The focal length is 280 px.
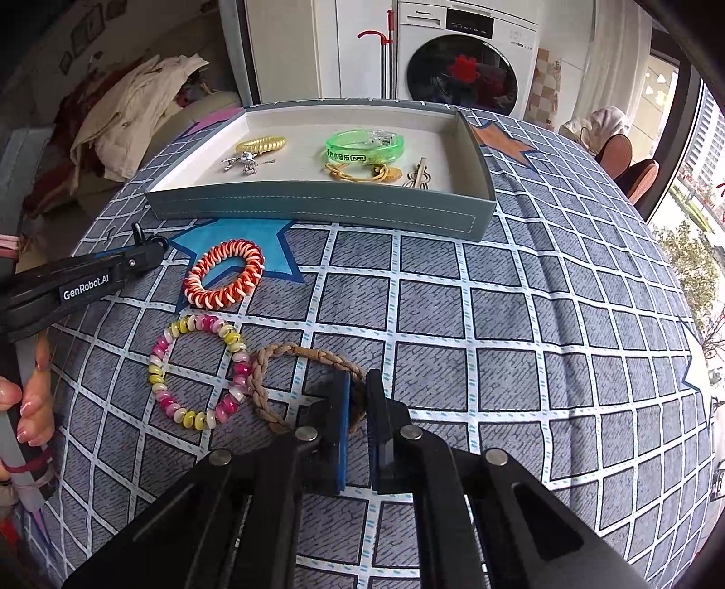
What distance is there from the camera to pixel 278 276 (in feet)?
0.549

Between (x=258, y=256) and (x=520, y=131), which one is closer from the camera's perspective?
(x=258, y=256)

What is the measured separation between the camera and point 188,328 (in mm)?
145

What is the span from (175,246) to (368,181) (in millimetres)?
167

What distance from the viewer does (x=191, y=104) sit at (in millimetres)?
724

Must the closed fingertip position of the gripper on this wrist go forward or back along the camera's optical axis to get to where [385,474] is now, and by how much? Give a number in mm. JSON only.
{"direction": "back", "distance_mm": 62}

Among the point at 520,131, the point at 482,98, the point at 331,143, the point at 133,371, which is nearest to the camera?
the point at 133,371

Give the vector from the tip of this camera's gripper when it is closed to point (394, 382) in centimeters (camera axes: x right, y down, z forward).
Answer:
(1.8, -0.1, 0.1)

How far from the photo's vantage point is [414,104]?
0.268 metres

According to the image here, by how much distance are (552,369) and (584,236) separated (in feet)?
0.510

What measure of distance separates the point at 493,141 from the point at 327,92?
92.7 centimetres

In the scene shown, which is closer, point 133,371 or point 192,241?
point 133,371

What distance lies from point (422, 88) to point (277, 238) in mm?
1218

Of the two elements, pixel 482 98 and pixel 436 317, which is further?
pixel 482 98

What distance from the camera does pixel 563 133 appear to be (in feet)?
2.102

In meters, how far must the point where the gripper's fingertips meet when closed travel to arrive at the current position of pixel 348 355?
0.017

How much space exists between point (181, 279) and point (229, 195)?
0.234 feet

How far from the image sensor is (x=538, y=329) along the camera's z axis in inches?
5.49

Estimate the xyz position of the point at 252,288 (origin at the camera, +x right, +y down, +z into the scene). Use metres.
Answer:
(-0.063, -0.013, 0.163)

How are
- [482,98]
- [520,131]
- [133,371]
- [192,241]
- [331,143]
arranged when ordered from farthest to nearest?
[482,98] → [520,131] → [331,143] → [192,241] → [133,371]

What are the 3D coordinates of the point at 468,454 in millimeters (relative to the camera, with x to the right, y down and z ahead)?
(35, 44, 72)

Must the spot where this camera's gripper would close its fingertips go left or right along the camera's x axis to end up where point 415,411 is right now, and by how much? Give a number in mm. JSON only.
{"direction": "right", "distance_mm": 27}

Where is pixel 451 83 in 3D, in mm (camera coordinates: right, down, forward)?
(414, -970, 849)

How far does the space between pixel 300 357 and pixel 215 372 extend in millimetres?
48

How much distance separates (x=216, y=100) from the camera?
2.483 ft

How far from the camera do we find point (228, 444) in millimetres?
113

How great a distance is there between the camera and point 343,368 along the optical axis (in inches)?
5.26
